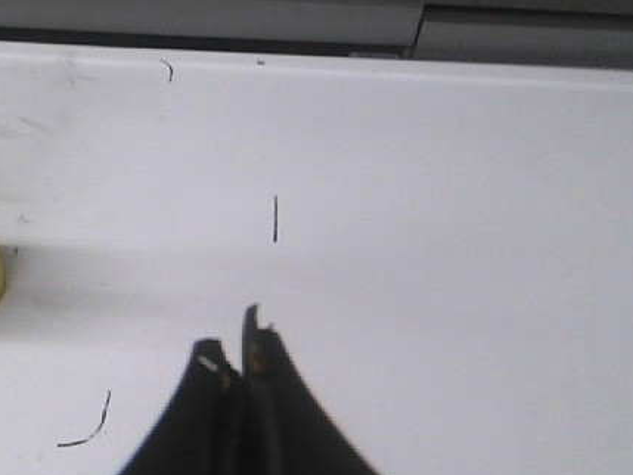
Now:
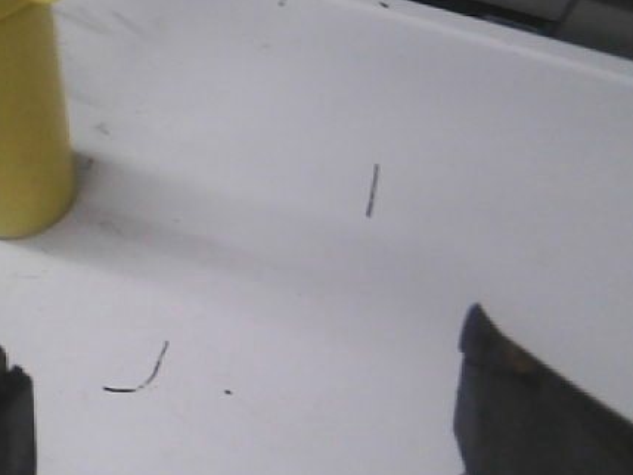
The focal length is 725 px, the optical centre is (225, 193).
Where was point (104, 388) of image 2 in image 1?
[58, 445]
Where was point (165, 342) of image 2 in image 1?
[108, 392]
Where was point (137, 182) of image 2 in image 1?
[63, 259]
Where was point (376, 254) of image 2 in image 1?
[290, 278]
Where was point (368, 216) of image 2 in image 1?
[274, 241]
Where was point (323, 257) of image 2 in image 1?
[243, 290]
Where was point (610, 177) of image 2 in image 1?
[481, 171]
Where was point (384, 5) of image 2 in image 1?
[260, 62]
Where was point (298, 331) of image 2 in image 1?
hidden
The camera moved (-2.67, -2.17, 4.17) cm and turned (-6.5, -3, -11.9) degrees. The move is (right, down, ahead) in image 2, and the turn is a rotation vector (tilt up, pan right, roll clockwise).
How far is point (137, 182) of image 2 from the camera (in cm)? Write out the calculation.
In image 1: (63, 259)
Lens distortion: small
Corrected for the turn = (63, 259) rotated by (6.5, 3, 11.9) degrees = (101, 146)
Shift in x = 101 − 137 = -36 px
Pixels from centre = 101 − 225 = -124 px
Depth = (focal length × move right − pixels from centre × move ahead) / shift = (725 × (-2.67) − (-124) × 4.17) / (-36) = (-1935.75 − (-517.08)) / (-36) = -1418.67 / (-36) = 39.4 cm
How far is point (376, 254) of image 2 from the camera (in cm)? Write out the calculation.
In image 1: (290, 278)
Lens distortion: small
Corrected for the turn = (290, 278) rotated by (6.5, 3, 11.9) degrees = (317, 212)
Shift in x = 317 − 376 = -59 px
Pixels from centre = 317 − 225 = 92 px
Depth = (focal length × move right − pixels from centre × move ahead) / shift = (725 × (-2.67) − 92 × 4.17) / (-59) = (-1935.75 − 383.64) / (-59) = -2319.39 / (-59) = 39.3 cm
